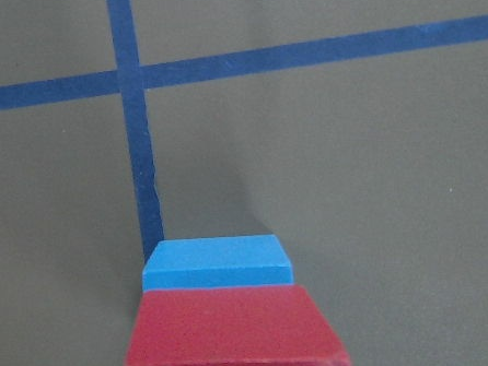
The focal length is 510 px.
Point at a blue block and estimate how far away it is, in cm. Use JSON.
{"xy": [218, 262], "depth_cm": 17.7}
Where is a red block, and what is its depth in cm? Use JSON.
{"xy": [235, 353], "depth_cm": 12.0}
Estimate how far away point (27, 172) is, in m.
0.222
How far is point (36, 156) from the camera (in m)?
0.222
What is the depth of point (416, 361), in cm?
21.7
